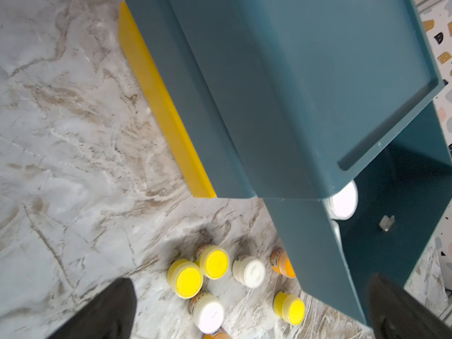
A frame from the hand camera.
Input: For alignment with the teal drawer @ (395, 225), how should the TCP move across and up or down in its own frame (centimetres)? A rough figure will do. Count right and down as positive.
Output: [13, 6]
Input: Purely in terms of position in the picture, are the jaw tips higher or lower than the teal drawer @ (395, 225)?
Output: lower
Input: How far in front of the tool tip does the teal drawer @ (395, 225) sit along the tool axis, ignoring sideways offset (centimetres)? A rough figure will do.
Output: 10
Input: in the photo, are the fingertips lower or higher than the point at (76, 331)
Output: higher
